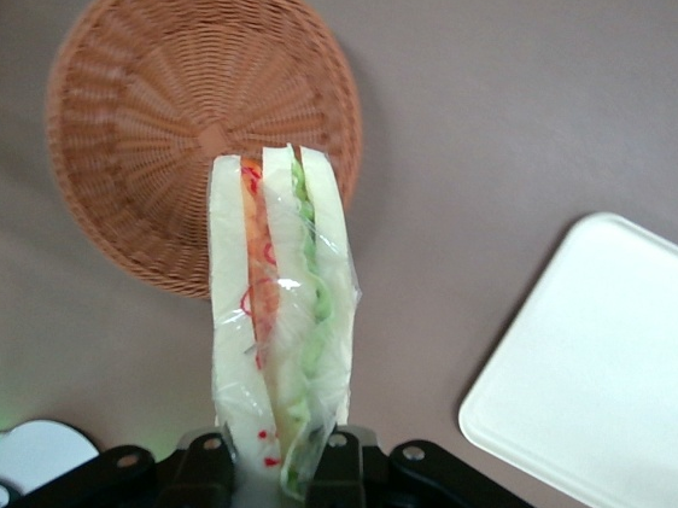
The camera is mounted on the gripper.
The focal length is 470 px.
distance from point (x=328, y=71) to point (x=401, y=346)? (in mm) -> 275
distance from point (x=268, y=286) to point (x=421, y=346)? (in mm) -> 347
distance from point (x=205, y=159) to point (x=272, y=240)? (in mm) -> 320
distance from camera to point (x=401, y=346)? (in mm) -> 483
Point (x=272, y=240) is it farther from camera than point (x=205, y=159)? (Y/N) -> N
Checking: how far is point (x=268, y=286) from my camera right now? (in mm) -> 161
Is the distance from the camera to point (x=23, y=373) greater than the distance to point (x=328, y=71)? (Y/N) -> Y
